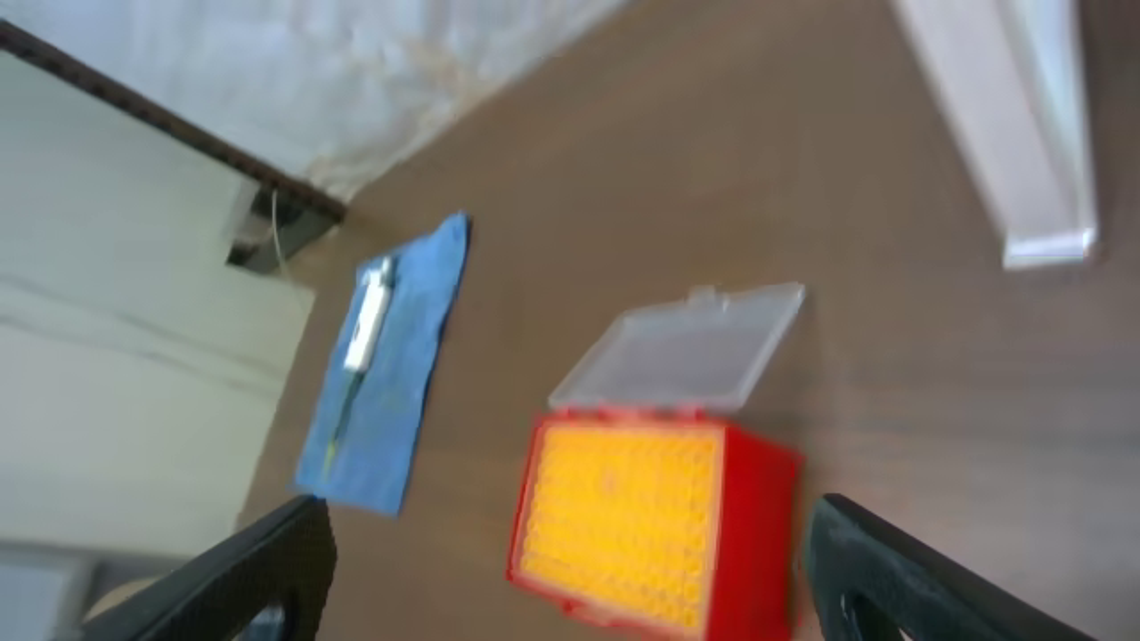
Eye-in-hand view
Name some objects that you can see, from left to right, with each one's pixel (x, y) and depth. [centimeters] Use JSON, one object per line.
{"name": "blue cloth", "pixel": [371, 467], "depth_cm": 58.6}
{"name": "red pipette tip box", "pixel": [647, 524], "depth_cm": 24.3}

